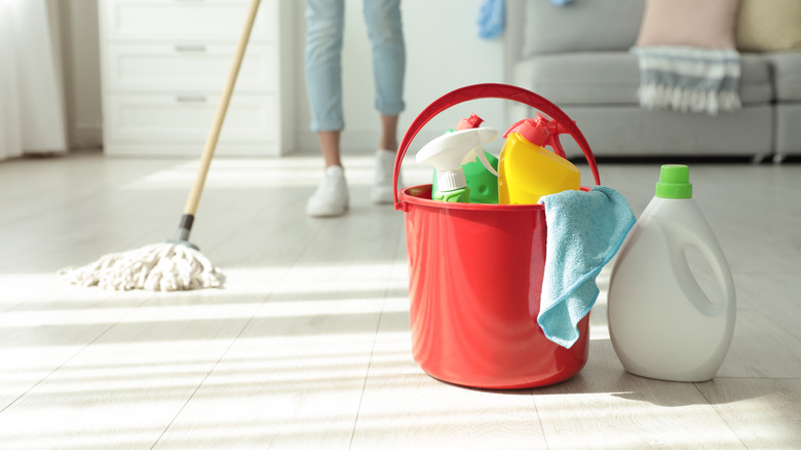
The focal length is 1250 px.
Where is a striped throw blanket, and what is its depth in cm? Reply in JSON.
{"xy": [689, 78], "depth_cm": 446.0}
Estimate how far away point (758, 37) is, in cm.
478.2
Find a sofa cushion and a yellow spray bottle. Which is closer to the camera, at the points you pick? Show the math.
Sofa cushion: at (615, 78), depth: about 451.8 cm
Yellow spray bottle: at (534, 163), depth: about 164.5 cm
Depths: 164.5 < 451.8
Closer to the camera: yellow spray bottle
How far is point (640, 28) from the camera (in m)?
4.958
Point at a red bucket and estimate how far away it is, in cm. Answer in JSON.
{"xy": [483, 275], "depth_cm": 162.7}
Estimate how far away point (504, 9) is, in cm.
543.3
